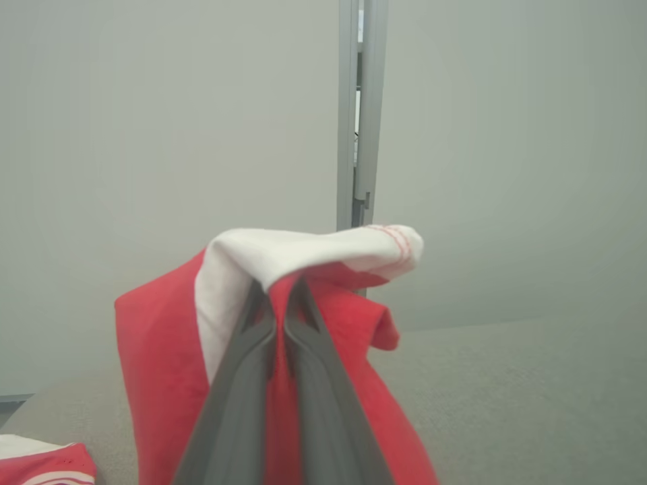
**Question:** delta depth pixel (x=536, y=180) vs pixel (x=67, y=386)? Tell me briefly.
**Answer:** Close to 12.4 inches.

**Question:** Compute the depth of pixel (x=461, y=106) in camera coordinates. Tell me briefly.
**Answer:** Approximately 24.3 inches.

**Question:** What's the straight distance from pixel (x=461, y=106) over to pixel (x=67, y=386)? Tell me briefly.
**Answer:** That's roughly 29.7 inches.

